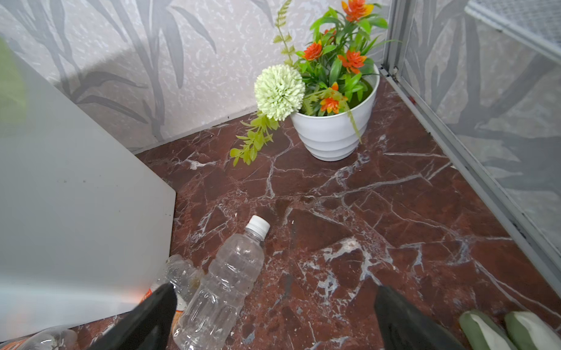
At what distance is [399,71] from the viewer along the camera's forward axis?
482 millimetres

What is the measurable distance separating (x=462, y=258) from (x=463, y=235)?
28 mm

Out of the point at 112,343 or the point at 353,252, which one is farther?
the point at 353,252

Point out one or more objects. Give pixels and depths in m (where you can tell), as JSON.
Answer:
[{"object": "white flower pot", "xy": [332, 134], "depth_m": 0.287}, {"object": "clear white-capped bottle", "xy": [221, 286]}]

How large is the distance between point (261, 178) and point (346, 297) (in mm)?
218

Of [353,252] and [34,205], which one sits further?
[353,252]

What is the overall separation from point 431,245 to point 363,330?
128mm

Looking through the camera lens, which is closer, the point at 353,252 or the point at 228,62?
the point at 353,252

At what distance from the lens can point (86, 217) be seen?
0.21 m

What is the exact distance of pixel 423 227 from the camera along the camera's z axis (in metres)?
0.28

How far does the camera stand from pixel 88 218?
215 mm

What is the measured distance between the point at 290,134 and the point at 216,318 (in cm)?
31.1

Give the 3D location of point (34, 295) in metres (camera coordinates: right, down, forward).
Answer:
(-0.229, 0.105, 0.181)

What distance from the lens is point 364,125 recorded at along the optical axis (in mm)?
296

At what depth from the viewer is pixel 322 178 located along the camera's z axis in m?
0.35

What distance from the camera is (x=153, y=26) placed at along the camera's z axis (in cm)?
37.3

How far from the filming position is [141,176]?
321 millimetres

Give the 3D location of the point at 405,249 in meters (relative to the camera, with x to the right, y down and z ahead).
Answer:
(0.158, 0.089, 0.267)
